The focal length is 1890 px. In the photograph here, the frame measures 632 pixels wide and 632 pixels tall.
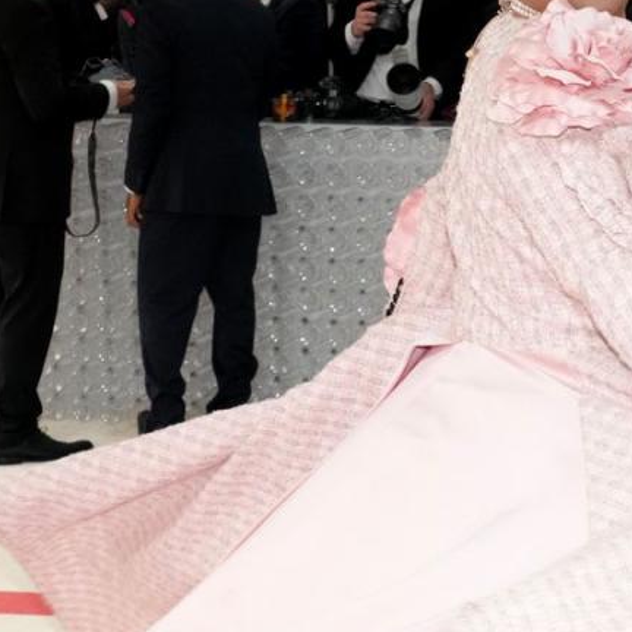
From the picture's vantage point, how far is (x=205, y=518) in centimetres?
233

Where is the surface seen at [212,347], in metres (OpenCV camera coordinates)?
(-0.29, 0.09, 5.32)

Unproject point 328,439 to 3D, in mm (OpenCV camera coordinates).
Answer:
(15, 148, 2271)

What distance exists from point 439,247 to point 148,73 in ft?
8.90

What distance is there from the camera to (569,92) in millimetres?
2058

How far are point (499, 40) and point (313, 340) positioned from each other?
3.22 meters

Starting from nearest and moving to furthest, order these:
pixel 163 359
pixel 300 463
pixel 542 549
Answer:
pixel 542 549
pixel 300 463
pixel 163 359

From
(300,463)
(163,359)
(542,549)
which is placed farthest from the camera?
(163,359)

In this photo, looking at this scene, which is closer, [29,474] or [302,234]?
[29,474]

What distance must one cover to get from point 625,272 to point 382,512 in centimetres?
36

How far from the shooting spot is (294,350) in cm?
544

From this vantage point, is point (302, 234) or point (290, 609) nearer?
point (290, 609)

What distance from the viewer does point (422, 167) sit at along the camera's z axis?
5266 millimetres

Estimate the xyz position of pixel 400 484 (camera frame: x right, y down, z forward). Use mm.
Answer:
(90, 181, 2027)

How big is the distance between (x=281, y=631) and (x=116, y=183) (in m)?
3.58

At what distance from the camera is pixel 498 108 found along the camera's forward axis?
208cm

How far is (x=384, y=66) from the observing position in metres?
5.63

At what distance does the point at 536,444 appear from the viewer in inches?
78.6

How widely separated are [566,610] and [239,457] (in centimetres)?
65

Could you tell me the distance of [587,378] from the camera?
204 centimetres

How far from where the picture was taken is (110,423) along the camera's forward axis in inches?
220

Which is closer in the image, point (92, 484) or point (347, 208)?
point (92, 484)

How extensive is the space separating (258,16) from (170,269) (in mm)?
699
